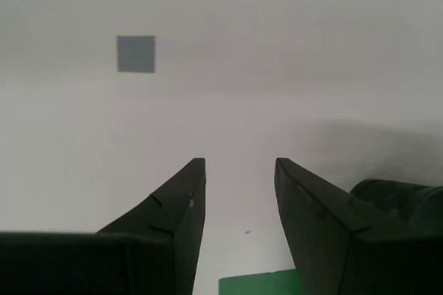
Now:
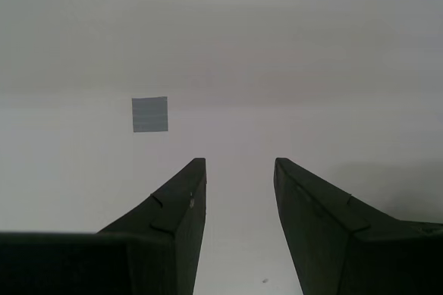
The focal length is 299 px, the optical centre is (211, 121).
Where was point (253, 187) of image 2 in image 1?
[242, 137]
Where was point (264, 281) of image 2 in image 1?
[247, 232]
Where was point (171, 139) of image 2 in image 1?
[158, 82]
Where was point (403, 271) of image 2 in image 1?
on the gripper
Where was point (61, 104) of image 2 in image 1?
[40, 37]
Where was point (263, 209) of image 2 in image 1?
[251, 160]
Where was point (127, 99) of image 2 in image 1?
[111, 36]
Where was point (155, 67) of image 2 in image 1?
[142, 3]
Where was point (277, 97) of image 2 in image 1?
[274, 43]
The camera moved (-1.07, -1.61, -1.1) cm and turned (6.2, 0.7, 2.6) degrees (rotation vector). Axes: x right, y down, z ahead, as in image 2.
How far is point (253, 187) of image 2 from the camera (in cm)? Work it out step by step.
Match in image 1: (242, 137)
Lens distortion: small
With the camera's turn undone = (242, 137) rotated by (-6.2, -0.7, -2.6) degrees = (240, 168)
Disparity in y = 168 - 187 = -19 px
Pixels from centre = 168 - 121 = 47 px
Depth = (focal length * move down - pixels from centre * move ahead) / disparity = (299 * (-1.61) - 47 * (-1.1)) / (-19) = (-481.39 - (-51.7)) / (-19) = -429.69 / (-19) = 22.6 cm
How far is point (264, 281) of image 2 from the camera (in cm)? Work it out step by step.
Match in image 1: (247, 232)
Lens distortion: small
With the camera's turn undone = (247, 232) rotated by (-6.2, -0.7, -2.6) degrees = (251, 269)
Disparity in x = 251 - 264 = -13 px
Pixels from centre = 251 - 211 = 40 px
Depth = (focal length * move right - pixels from centre * move ahead) / disparity = (299 * (-1.07) - 40 * (-1.1)) / (-13) = (-319.93 - (-44)) / (-13) = -275.93 / (-13) = 21.2 cm
